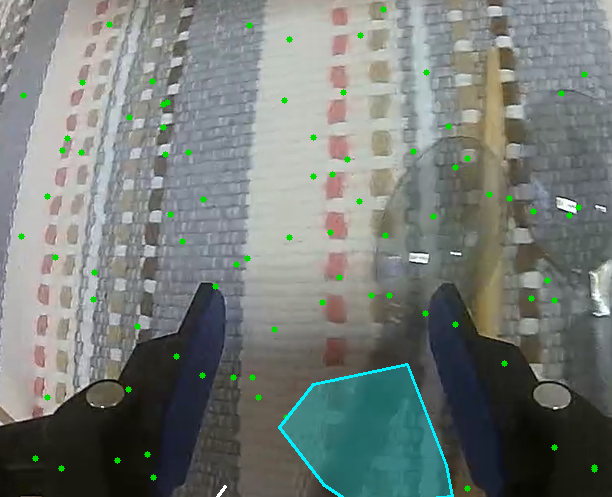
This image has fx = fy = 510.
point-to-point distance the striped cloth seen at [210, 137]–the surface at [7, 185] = 12.0 centimeters
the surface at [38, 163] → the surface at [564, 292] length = 22.0 centimeters
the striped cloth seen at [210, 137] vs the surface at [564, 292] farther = The striped cloth seen at [210, 137]
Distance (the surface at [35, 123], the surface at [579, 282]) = 24.1 centimeters
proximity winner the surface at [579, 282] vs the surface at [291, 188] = The surface at [579, 282]
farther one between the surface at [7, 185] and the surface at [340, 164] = The surface at [7, 185]
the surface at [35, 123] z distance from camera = 21.9 centimeters
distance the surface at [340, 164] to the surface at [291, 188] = 1.8 centimeters
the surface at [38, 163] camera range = 21.1 centimeters
